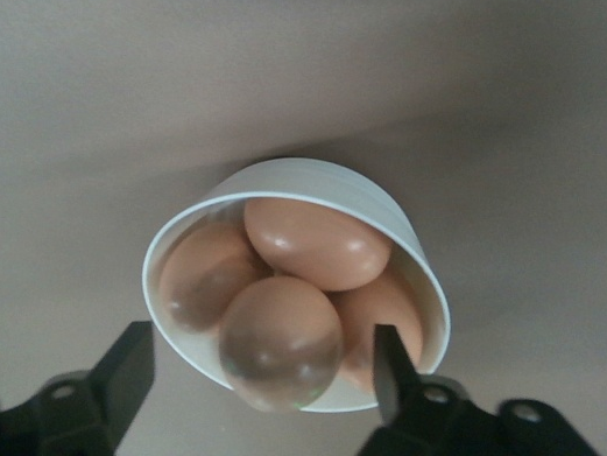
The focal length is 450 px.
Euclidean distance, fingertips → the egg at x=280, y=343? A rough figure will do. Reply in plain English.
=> Right now, the egg at x=280, y=343 is 0.02m from the gripper tips.
